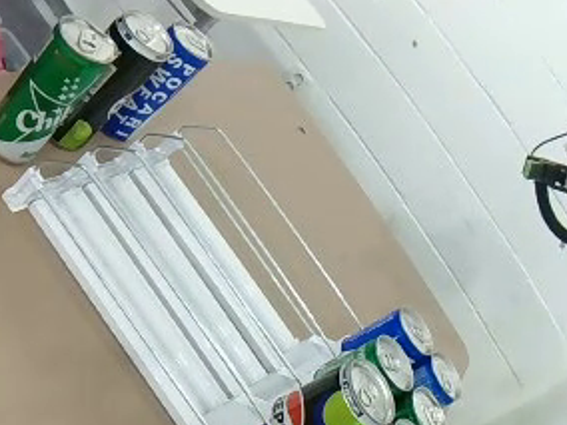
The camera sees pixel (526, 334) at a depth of 2.047 m.
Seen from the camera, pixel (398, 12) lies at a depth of 2.053 m.
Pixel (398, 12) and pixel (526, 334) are 0.996 m apart.
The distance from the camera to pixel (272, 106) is 1.081 m.
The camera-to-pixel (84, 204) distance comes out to 0.612 m.
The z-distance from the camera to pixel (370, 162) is 2.177 m.
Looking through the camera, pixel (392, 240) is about 1.142 m away.
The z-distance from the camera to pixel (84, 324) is 0.539 m.
